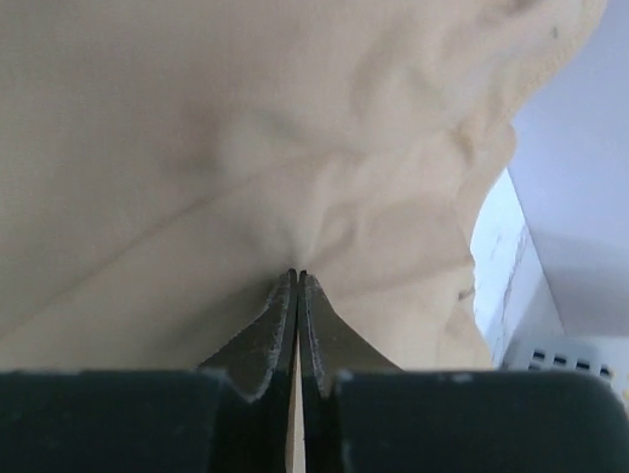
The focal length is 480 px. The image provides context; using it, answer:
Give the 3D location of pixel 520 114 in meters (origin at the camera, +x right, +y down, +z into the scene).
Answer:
(0.105, -0.063, 0.242)

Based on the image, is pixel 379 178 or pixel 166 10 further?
pixel 379 178

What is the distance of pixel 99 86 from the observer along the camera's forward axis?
11.2 cm

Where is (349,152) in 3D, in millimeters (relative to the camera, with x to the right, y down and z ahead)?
(12, -29, 160)

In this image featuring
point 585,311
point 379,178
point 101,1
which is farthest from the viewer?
point 585,311

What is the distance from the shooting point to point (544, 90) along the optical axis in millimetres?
220

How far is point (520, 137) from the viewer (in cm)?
25.7

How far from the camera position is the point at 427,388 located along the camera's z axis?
0.111 feet

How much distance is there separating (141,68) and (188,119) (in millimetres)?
18

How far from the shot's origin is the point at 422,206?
0.195 meters

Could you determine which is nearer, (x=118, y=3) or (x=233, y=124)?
(x=118, y=3)

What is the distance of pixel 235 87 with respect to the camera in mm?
132

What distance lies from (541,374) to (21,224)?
108 millimetres

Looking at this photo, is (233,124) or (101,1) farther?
(233,124)

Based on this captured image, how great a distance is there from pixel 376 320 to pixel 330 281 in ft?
0.093

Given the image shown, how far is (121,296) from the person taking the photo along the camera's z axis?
0.124 m

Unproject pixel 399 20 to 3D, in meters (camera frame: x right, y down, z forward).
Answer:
(0.028, -0.073, 0.156)

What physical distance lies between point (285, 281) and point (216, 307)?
0.083 ft

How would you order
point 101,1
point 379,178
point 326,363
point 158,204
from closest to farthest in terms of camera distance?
point 326,363
point 101,1
point 158,204
point 379,178

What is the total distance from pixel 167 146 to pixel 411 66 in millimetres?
88

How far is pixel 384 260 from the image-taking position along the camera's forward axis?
0.608ft

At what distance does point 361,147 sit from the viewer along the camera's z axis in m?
0.162

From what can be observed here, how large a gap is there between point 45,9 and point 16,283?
6.1 centimetres
